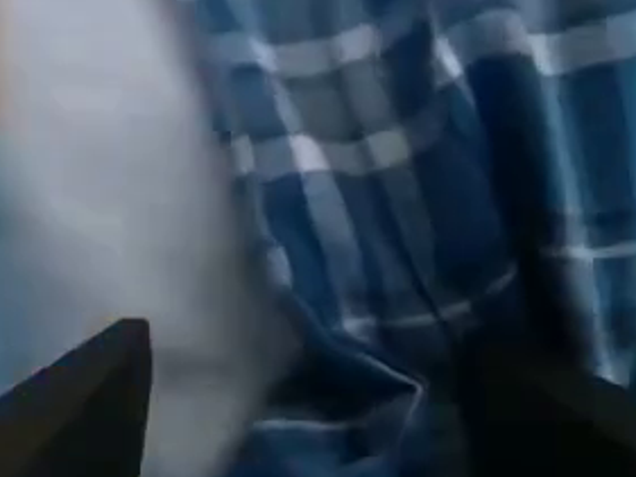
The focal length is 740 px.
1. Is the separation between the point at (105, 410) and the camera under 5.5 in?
yes
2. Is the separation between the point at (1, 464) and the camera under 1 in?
no
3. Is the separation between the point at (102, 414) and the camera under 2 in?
no
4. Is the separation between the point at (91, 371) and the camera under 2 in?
no
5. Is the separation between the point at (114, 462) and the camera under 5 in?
yes
